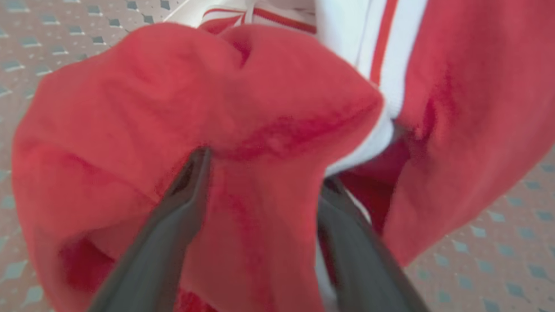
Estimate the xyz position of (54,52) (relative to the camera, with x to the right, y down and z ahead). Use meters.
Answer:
(-0.093, -0.043, 0.105)

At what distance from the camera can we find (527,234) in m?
0.14

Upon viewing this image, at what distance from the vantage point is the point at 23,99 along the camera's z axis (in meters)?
0.10

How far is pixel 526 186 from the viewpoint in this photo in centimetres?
15.1

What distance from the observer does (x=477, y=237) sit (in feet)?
0.50

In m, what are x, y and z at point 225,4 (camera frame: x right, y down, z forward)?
(-0.031, -0.090, 0.155)

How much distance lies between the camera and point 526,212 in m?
0.14

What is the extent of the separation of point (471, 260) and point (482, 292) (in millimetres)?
17

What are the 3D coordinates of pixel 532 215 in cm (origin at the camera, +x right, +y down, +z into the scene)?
(12.7, 3.0, 14.1)

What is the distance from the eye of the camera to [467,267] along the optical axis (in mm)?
145

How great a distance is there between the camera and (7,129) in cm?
10.3

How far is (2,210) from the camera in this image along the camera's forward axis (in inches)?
3.99

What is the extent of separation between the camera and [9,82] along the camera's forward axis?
0.314 feet
